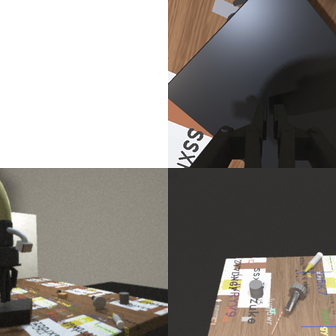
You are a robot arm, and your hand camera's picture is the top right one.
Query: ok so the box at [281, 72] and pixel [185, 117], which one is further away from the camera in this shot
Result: pixel [185, 117]
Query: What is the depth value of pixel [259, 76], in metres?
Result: 0.150m
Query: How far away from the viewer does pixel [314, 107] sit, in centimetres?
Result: 15.3cm
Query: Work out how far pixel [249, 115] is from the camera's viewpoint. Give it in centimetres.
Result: 16.4cm
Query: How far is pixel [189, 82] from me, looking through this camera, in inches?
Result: 6.3in
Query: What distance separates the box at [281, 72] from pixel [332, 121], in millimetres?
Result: 56mm
